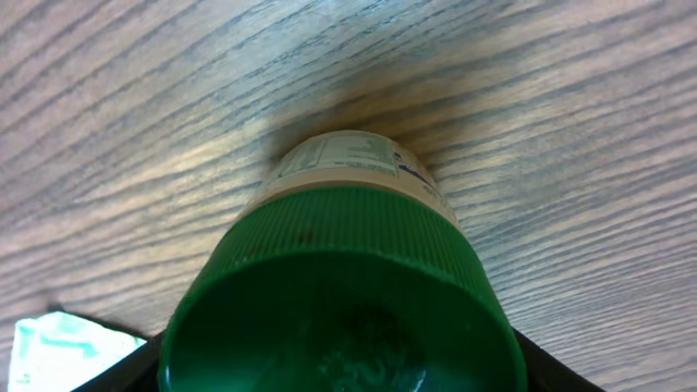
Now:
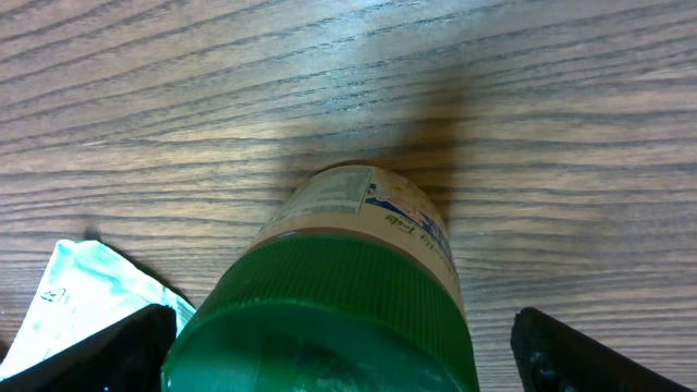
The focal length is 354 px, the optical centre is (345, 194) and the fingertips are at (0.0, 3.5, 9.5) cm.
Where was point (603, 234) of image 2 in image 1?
[524, 172]
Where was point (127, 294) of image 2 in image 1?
[101, 355]
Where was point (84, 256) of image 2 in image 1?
[49, 330]
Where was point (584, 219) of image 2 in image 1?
[500, 163]
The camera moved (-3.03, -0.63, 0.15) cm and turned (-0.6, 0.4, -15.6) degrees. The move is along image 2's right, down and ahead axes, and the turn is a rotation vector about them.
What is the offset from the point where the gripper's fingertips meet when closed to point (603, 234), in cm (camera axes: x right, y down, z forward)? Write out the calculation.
Same point in image 1: (524, 172)
Lens distortion: small
With the camera's turn undone = (524, 172) rotated by (0.6, -0.4, 15.6) degrees = (521, 217)
Parallax in x = 521 - 603 = -82 px
Pixels from centre = 521 - 345 = 176 px
Depth = (focal length · move right - pixels from centre · move ahead) / parallax = (354 · (-3.03) - 176 · 0.15) / (-82) = (-1072.62 - 26.4) / (-82) = -1099.02 / (-82) = 13.4 cm
Right of the camera = (x - centre x) · depth / focal length = (603 - 345) · 13.4 / 354 = 9.8 cm
Down from the camera = (y - centre y) · depth / focal length = (234 - 194) · 13.4 / 354 = 1.5 cm
From the fingertips = (right, down, depth) - fingertips = (9.8, 1.5, 13.4) - (0.0, 3.5, 9.5) = (9.8, -2.0, 3.9) cm
Between the fingers? no
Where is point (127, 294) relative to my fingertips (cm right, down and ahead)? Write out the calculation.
Same point in image 1: (101, 355)
Lens distortion: small
With the camera's turn undone = (101, 355) rotated by (0.6, -0.4, 15.6) degrees = (64, 280)
Parallax in x = 64 - 127 = -63 px
Pixels from centre = 64 - 345 = -281 px
Depth = (focal length · move right - pixels from centre · move ahead) / parallax = (354 · (-3.03) - (-281) · 0.15) / (-63) = (-1072.62 - (-42.15)) / (-63) = -1030.47 / (-63) = 16.4 cm
Right of the camera = (x - centre x) · depth / focal length = (127 - 345) · 16.4 / 354 = -10.1 cm
Down from the camera = (y - centre y) · depth / focal length = (294 - 194) · 16.4 / 354 = 4.6 cm
From the fingertips = (right, down, depth) - fingertips = (-10.1, 4.6, 16.4) - (0.0, 3.5, 9.5) = (-10.1, 1.1, 6.9) cm
Between the fingers? no
